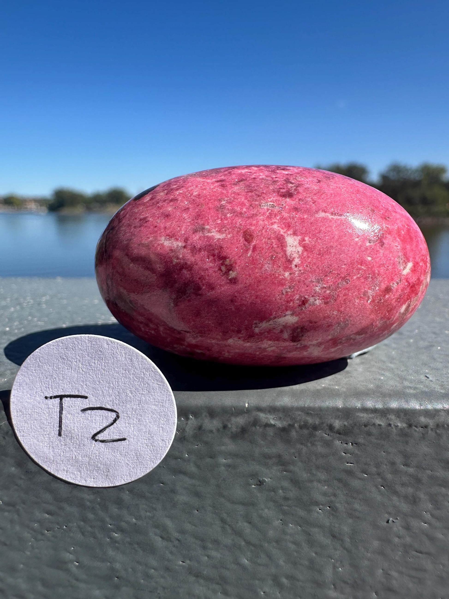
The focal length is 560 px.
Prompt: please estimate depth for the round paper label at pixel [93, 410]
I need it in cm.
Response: approx. 10 centimeters

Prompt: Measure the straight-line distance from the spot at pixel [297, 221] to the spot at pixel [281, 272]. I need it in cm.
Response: approx. 1 centimeter

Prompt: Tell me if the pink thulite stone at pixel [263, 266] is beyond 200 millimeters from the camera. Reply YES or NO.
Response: NO

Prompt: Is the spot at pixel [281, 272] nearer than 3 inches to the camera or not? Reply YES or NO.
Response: NO

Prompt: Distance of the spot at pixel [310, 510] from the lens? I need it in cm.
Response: approx. 10 centimeters

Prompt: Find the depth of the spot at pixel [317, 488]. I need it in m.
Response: approx. 0.10 meters

